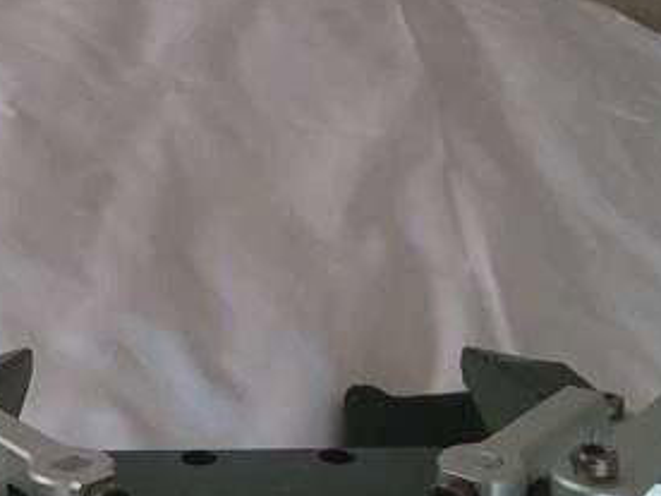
How far is the point at <508, 264> from where the picture was taken? Measure in cm. Digits only. -> 56
Camera distance of the point at <322, 101>? Measure in cm. Digits only. -> 63
Estimate the distance from the camera to the point at <44, 305>. Measure in cm. Digits only. -> 35
How do the point at <202, 240> and the point at <331, 87> compare, which is closer to the camera? -> point at <202, 240>
Distance of the point at <89, 248> from the lens? Measure in cm. Digits only. -> 39
So how far away from us is the point at <111, 374> in this picture? Measure in cm. Digits only. -> 34
